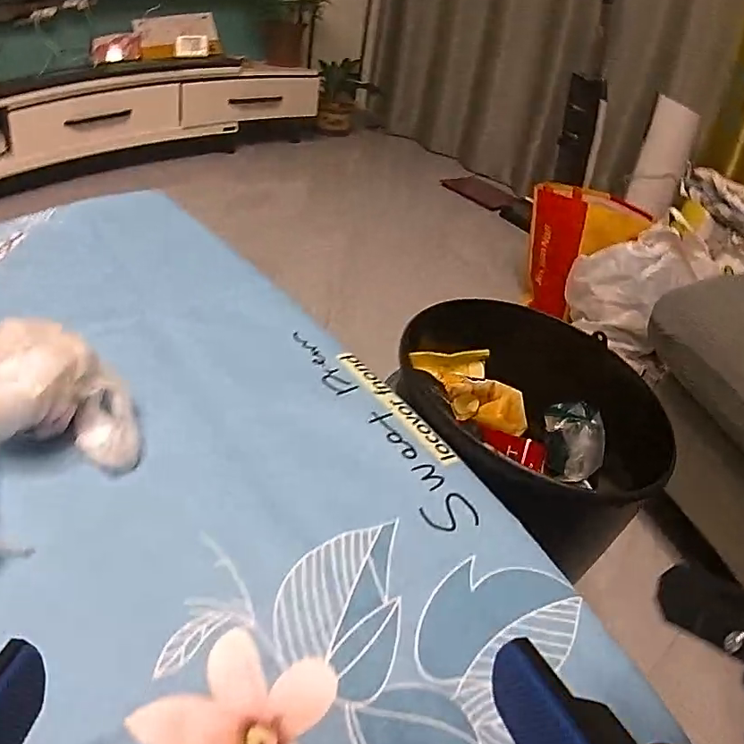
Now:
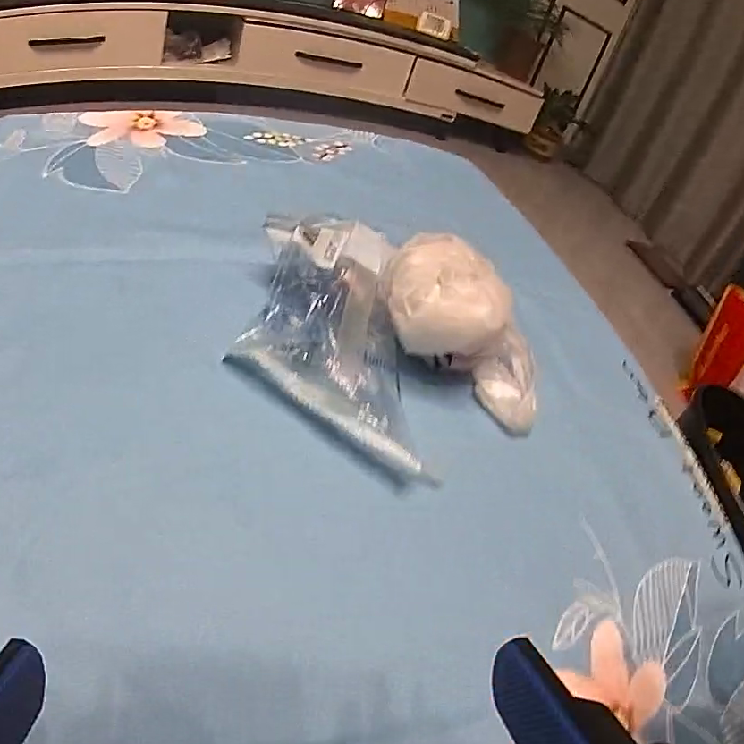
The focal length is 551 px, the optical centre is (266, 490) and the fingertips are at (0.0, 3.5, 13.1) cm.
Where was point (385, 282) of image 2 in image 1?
out of view
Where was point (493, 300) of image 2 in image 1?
[38, 366]
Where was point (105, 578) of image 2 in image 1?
out of view
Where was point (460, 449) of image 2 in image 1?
[58, 509]
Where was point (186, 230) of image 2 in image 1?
out of view
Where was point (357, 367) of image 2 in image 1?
out of view
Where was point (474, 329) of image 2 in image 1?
[23, 402]
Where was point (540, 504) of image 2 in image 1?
[144, 534]
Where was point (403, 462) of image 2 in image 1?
out of view
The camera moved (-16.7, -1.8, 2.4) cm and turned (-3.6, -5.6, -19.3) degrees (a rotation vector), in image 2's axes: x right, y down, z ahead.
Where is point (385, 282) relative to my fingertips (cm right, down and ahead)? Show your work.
In image 1: out of view, so can't triangulate
Depth ≈ 24.5 cm
Right of the camera ≈ 5.7 cm
Down from the camera ≈ -9.9 cm
Offset = (right, down, depth) - fingertips = (5.7, -9.9, 24.5) - (0.0, 3.5, 13.1) = (5.7, -13.4, 11.4) cm
Is that point where the fingertips would close? no
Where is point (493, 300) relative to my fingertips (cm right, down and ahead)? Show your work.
In image 1: (38, 366)
Lens distortion: too large to triangulate
Depth ≈ 23.1 cm
Right of the camera ≈ 10.6 cm
Down from the camera ≈ -8.8 cm
Offset = (right, down, depth) - fingertips = (10.6, -8.8, 23.1) - (0.0, 3.5, 13.1) = (10.6, -12.3, 10.0) cm
Is that point where the fingertips would close? no
